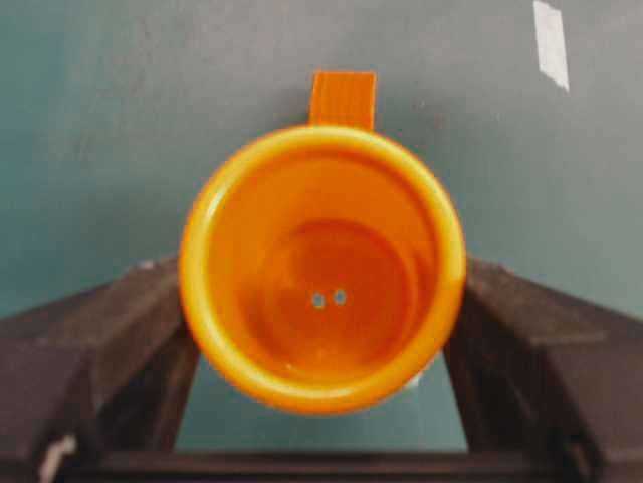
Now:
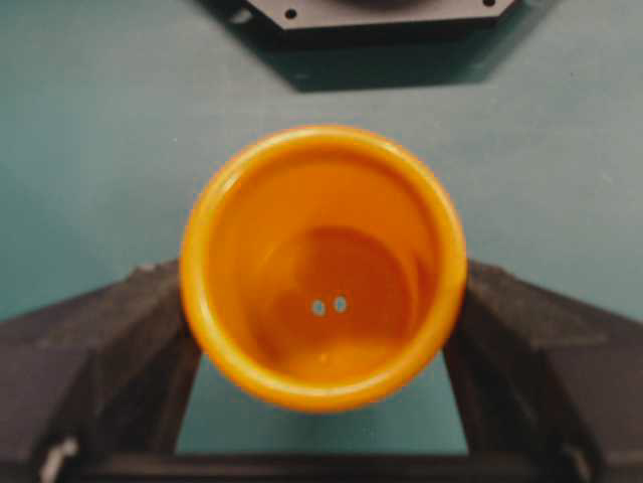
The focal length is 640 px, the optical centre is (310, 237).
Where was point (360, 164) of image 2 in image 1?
moved
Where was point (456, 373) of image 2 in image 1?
on the gripper
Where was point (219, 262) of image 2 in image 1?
moved
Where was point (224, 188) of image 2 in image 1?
moved
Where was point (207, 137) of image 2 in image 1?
out of view
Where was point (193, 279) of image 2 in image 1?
moved
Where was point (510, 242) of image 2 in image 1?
out of view
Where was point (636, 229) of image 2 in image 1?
out of view
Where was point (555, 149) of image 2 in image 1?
out of view
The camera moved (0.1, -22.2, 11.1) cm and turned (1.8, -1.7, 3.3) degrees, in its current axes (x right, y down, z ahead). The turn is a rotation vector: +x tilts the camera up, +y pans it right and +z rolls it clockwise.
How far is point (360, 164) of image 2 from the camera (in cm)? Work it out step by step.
Match in image 1: it moved, so can't triangulate
Estimated depth ≈ 13.3 cm
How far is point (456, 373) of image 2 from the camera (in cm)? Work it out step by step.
Match in image 1: it moves with the camera, so can't triangulate
Estimated depth ≈ 13.1 cm
